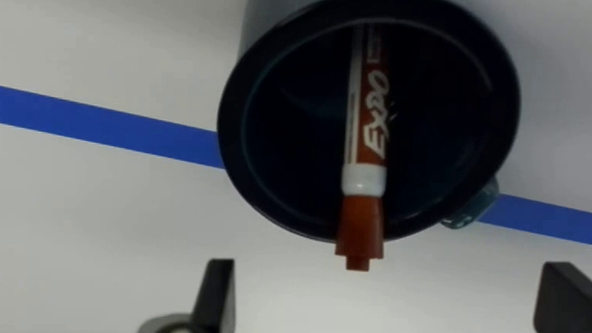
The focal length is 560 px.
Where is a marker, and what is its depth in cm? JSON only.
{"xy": [369, 101], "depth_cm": 21.2}
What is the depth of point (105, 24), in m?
0.27
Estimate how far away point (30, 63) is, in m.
0.28
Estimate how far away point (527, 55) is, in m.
0.27
